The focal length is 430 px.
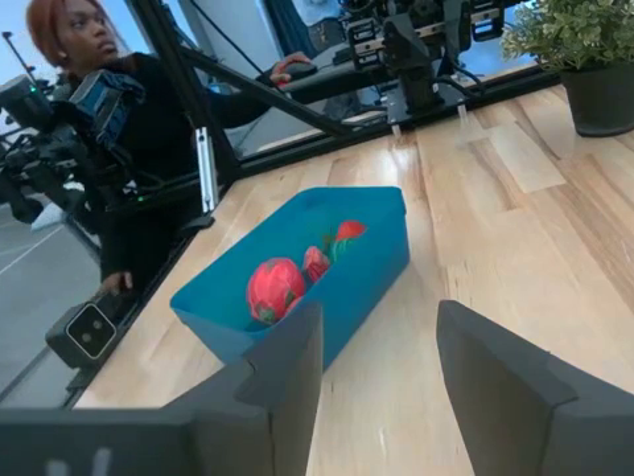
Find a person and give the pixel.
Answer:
[169, 130]

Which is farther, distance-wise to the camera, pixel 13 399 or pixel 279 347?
pixel 13 399

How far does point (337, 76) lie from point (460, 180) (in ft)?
2.247

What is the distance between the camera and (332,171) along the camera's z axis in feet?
2.158

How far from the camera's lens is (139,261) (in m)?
0.721

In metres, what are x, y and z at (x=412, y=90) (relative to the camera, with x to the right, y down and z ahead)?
(0.153, -0.235, 0.672)

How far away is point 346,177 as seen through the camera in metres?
0.617

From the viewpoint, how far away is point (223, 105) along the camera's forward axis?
785 mm

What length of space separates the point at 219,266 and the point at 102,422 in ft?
1.133

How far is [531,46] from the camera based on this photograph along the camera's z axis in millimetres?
414

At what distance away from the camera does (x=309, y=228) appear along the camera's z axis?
440mm

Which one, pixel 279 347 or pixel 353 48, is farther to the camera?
pixel 353 48

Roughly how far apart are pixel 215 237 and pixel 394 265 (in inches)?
12.52

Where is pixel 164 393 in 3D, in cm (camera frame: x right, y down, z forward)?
(-12.5, 12.8, 35.9)

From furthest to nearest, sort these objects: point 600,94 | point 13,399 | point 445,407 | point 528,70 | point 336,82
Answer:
1. point 13,399
2. point 336,82
3. point 528,70
4. point 600,94
5. point 445,407

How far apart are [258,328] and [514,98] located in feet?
1.762

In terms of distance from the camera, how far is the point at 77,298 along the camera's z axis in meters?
2.812

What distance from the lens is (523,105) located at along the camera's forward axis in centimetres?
60.8
